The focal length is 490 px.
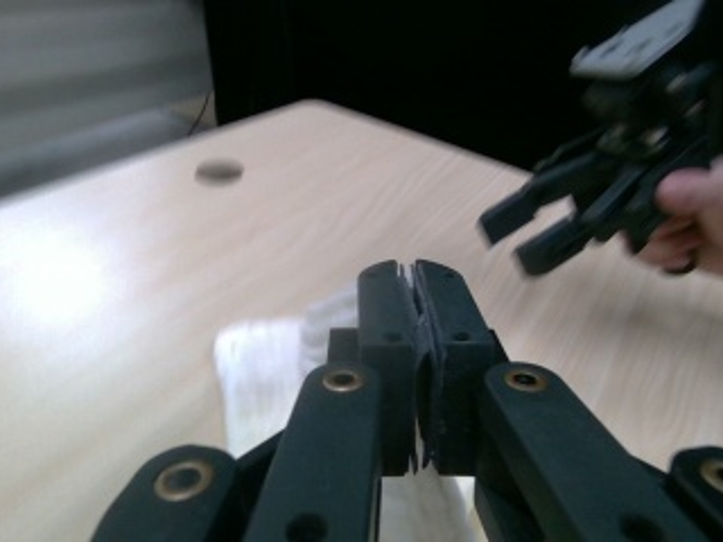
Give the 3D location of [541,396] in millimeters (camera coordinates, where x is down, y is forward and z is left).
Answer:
(17, 67, -25)

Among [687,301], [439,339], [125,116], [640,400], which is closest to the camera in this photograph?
[439,339]

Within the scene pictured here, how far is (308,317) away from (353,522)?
30.1 cm

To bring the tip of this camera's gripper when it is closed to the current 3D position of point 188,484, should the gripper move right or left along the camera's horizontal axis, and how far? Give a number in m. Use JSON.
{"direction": "left", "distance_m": 0.029}

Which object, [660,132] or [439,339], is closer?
[439,339]

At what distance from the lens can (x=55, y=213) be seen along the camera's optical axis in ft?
1.402

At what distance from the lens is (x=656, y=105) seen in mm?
275

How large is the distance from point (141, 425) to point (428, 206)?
333 millimetres

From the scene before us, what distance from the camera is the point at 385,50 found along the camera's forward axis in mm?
1053

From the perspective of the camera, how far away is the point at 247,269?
0.389 metres

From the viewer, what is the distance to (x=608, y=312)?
39.0cm

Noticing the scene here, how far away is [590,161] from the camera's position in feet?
1.030

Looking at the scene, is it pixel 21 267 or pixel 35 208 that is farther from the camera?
pixel 35 208

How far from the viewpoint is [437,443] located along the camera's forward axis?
78 mm

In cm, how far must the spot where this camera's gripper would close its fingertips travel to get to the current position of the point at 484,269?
32.2

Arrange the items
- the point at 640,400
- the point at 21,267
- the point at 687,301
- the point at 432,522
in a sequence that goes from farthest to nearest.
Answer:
the point at 687,301 → the point at 21,267 → the point at 640,400 → the point at 432,522

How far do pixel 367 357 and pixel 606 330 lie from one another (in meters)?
0.350

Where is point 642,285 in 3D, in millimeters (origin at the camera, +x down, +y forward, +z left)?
(13, 424, -244)

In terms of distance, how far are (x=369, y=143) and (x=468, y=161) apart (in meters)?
0.124

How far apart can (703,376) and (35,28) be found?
1.595 m

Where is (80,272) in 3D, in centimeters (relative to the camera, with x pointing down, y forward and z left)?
(0.1, 36.8, 21.3)

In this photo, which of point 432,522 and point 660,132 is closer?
point 432,522

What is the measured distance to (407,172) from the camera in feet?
1.823

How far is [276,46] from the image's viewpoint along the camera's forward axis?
1.230 meters

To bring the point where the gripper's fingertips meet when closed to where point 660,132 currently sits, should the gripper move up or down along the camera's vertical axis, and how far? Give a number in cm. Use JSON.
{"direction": "up", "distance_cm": 8.8}

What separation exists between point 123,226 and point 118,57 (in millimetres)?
1320

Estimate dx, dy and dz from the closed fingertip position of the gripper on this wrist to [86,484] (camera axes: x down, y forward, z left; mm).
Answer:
(99, 129, 147)
